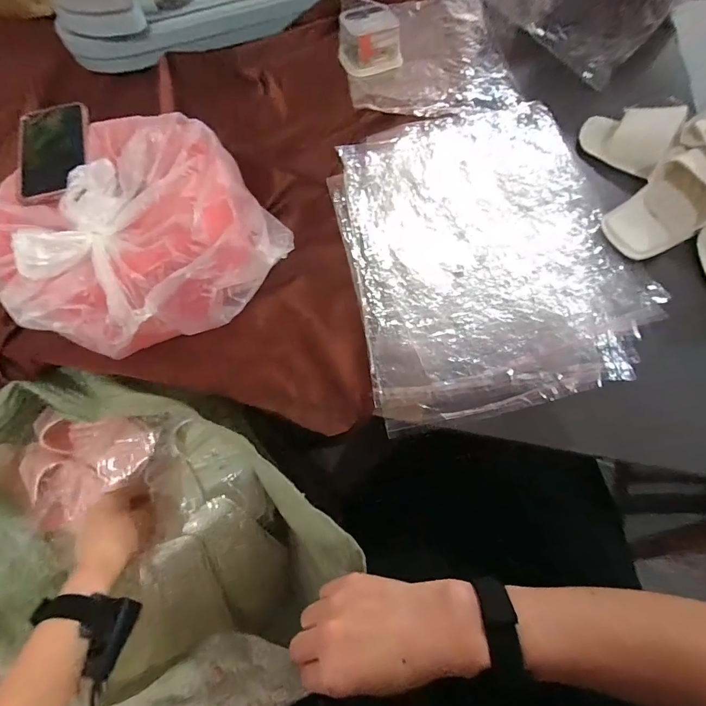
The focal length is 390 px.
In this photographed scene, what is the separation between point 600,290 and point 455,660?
0.415m

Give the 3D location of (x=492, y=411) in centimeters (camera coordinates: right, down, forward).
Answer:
(15.4, 6.5, 43.5)

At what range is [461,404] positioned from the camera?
1.420 ft

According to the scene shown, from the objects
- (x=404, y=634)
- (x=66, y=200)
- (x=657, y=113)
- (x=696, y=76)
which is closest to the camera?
(x=404, y=634)

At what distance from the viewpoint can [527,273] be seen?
1.612 feet

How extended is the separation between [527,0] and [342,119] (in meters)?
0.394

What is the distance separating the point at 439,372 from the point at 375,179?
0.952 ft

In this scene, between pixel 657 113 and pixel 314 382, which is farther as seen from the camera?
pixel 657 113

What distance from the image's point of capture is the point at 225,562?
1.711 feet

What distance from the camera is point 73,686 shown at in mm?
339

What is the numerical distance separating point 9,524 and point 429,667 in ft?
1.734

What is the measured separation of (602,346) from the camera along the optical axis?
0.443 meters

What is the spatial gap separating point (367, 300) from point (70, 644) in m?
0.437

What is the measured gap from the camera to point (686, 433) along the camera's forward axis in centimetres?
50.6

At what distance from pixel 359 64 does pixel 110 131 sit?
0.447 metres

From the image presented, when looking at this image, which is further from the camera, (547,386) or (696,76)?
(696,76)

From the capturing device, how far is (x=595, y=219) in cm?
50.7

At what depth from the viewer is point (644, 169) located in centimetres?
52.0

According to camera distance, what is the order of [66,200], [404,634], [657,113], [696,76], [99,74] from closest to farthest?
[404,634] < [66,200] < [657,113] < [696,76] < [99,74]

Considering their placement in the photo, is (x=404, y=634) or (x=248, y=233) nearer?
(x=404, y=634)

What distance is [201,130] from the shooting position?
463 millimetres

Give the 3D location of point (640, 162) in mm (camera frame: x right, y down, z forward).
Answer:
(402, -267, 549)

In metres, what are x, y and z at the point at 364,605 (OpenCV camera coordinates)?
(0.009, 0.192, 0.299)
